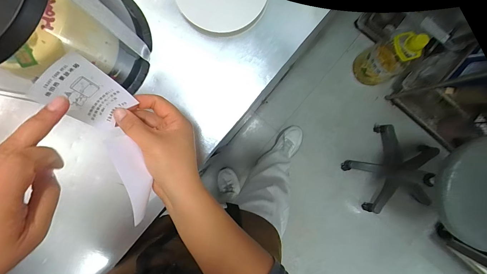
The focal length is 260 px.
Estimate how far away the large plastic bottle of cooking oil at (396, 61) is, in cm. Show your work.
Edges: (354, 77), (428, 35)
Actual span ≈ 34.3 cm
Span in the image = √((428 − 354)² + (77 − 35)²) = 85 px
Depth = focal length × actual span / span in the image = 260 × 34.3 / 85 = 104.9 cm
